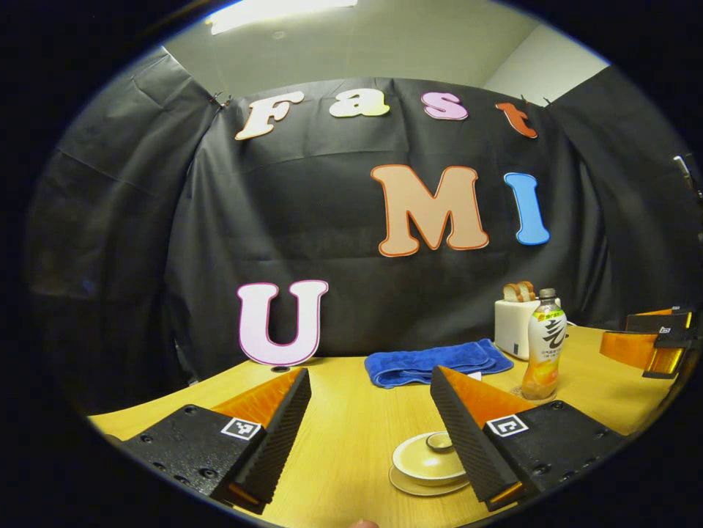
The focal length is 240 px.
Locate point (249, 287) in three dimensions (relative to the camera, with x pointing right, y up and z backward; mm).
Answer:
(-346, -86, -737)

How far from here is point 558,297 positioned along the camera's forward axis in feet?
2.05

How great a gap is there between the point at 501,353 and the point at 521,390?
0.29 meters

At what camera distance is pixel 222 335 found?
0.69 meters

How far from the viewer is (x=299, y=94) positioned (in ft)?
2.61

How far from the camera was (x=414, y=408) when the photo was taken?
1.068 feet

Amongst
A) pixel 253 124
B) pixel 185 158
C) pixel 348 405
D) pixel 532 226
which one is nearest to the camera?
pixel 348 405

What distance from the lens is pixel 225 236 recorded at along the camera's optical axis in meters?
0.77

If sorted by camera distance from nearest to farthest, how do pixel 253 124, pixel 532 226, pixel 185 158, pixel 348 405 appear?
pixel 348 405, pixel 532 226, pixel 185 158, pixel 253 124

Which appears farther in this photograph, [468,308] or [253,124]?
[253,124]

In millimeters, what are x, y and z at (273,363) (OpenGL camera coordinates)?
(-236, -330, -611)

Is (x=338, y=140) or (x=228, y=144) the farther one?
(x=228, y=144)

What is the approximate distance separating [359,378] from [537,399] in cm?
39.9

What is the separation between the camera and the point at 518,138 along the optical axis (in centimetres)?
69.1

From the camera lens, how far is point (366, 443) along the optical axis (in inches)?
8.93

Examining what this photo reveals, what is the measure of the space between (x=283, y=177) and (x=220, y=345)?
69.9 centimetres

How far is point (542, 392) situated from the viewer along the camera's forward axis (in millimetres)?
218

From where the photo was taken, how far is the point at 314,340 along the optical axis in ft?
2.11

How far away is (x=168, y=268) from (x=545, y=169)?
159.8 cm

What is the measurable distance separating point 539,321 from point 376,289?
495mm

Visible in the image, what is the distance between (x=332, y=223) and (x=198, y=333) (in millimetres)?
639

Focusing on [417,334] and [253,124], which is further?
[253,124]

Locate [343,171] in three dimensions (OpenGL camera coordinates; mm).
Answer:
(-30, 348, -722)
